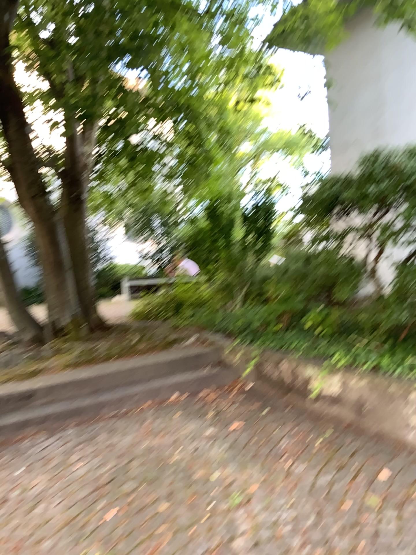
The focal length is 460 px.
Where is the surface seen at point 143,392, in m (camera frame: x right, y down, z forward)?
(-0.56, 1.05, 4.01)

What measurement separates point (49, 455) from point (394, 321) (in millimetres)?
2529

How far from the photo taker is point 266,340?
4.32 metres

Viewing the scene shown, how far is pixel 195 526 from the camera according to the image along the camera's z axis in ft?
6.90

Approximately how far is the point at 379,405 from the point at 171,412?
153cm

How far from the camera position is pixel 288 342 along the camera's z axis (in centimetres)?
413

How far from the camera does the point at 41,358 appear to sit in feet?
15.3

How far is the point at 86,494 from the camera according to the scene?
98.1 inches

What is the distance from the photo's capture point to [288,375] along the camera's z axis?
13.7 feet

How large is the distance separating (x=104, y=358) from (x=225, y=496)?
256 cm

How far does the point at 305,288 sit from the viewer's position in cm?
466

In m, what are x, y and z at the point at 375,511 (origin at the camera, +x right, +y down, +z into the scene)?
(0.76, 1.08, 2.08)

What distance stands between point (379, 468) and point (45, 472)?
6.34 ft

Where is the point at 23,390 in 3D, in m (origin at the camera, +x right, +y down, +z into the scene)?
(-1.54, 1.00, 3.86)

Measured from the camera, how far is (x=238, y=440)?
296 centimetres

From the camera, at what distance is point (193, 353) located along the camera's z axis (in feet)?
15.2

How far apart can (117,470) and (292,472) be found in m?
1.03

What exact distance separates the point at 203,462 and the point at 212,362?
1.93m
